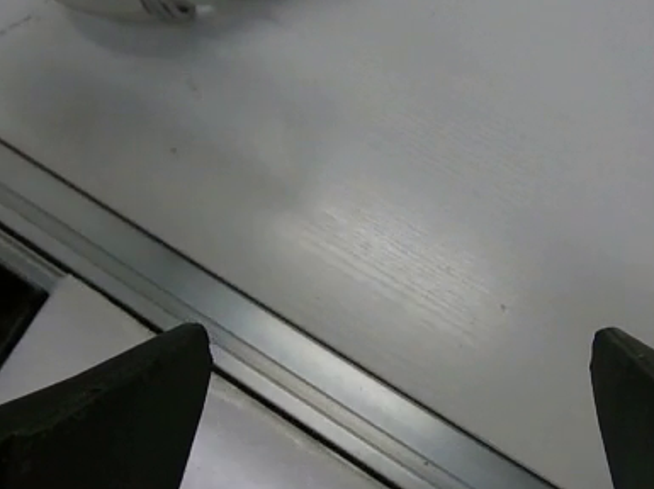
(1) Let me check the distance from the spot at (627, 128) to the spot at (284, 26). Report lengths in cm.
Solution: 20.3 cm
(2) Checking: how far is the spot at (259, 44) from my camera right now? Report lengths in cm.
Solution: 39.8 cm
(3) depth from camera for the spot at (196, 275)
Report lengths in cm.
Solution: 37.3 cm
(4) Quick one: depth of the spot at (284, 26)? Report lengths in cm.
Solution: 39.7 cm
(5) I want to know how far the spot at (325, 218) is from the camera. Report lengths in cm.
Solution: 36.1 cm
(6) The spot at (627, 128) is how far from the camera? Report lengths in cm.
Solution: 33.1 cm
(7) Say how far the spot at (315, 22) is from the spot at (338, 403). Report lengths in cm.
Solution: 21.6 cm
